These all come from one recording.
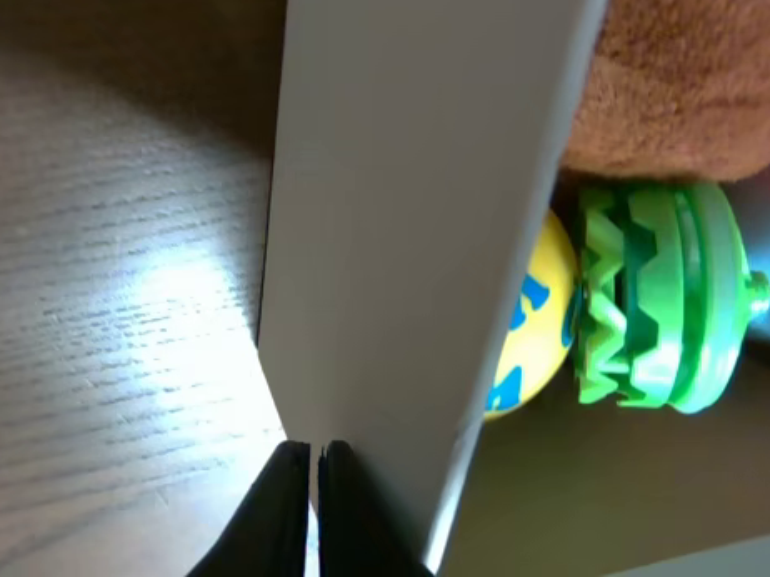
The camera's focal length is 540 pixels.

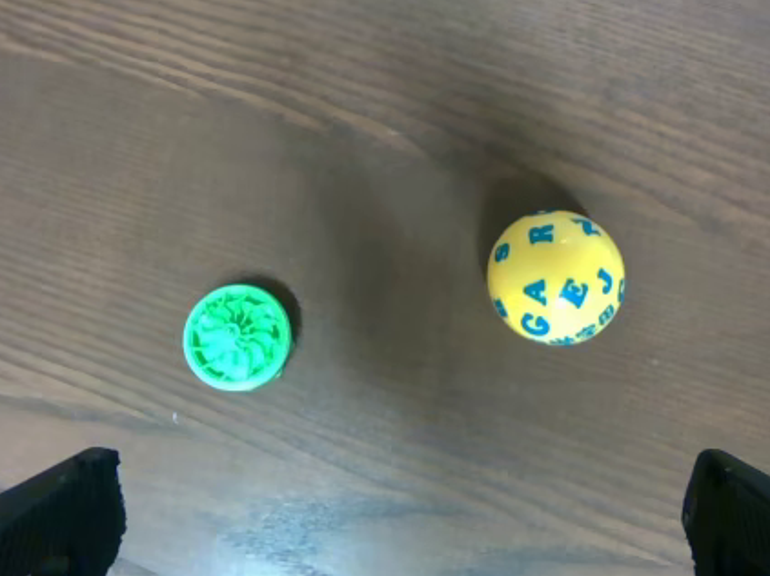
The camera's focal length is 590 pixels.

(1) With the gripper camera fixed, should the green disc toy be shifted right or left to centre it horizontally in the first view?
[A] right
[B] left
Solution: B
